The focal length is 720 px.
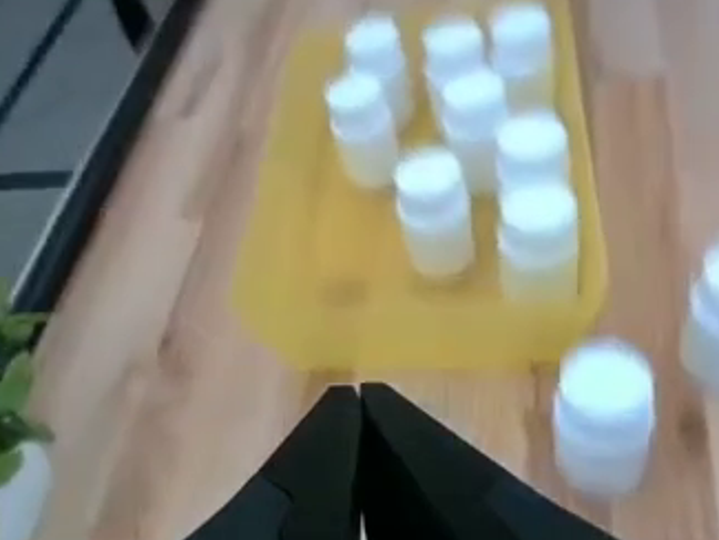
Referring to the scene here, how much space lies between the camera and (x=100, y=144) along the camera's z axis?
22.62 inches

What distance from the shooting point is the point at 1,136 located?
2.217 meters

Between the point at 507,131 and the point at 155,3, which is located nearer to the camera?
the point at 507,131

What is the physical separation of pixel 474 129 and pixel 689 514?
22.7cm

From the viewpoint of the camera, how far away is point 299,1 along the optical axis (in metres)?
0.669

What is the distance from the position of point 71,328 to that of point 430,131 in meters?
0.282

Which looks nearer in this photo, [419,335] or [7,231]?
[419,335]

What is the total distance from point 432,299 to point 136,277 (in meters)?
0.208

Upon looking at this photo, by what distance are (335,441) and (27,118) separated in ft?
8.117

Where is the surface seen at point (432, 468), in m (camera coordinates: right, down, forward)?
(0.007, 0.021, 0.076)

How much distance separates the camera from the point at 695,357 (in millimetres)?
348

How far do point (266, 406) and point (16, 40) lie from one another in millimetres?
2705

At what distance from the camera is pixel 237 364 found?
16.68 inches

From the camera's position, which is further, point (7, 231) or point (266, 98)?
point (7, 231)

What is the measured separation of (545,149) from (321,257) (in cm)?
15.6

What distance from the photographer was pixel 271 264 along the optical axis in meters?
0.417

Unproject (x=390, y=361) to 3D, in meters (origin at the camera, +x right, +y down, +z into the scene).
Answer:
(0.016, 0.050, 0.390)

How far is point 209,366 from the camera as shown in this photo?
427 mm

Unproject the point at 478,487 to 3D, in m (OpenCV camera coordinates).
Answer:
(0.012, 0.022, 0.071)

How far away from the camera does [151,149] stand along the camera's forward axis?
57.6cm

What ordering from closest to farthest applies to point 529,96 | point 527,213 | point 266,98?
point 527,213 → point 529,96 → point 266,98

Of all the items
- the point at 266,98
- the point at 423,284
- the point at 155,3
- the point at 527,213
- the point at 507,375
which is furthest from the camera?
the point at 155,3

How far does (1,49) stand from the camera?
2602mm
